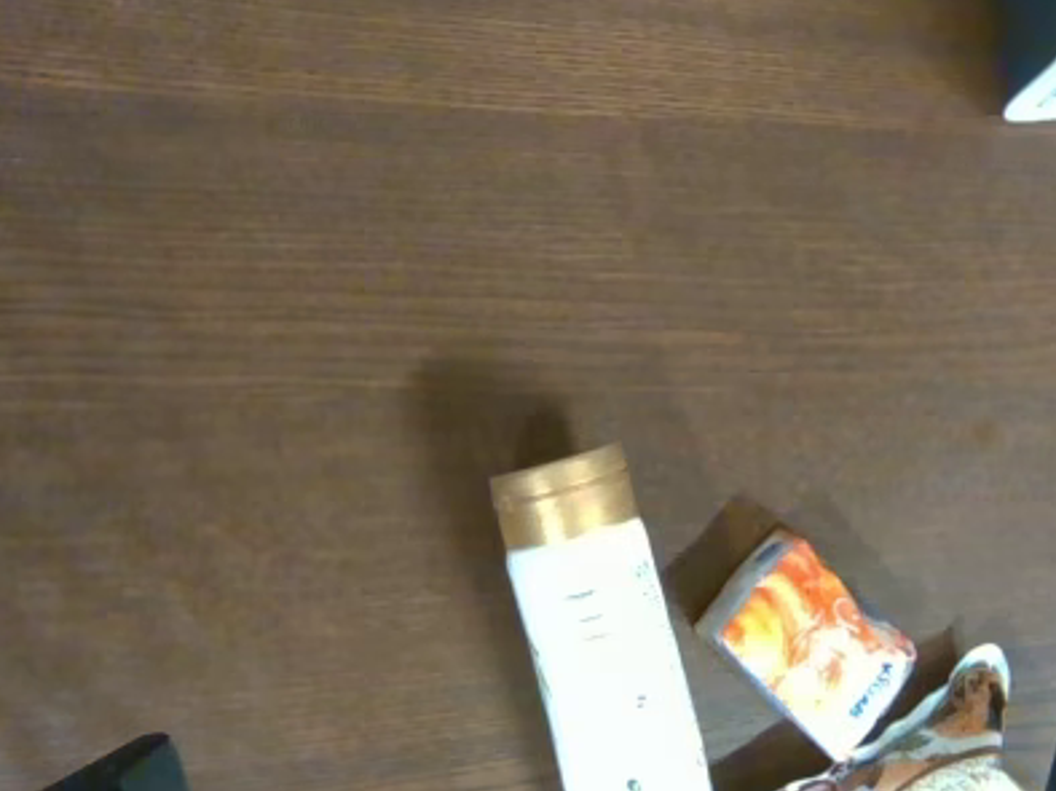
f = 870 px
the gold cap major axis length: 4cm.
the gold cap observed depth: 29cm.
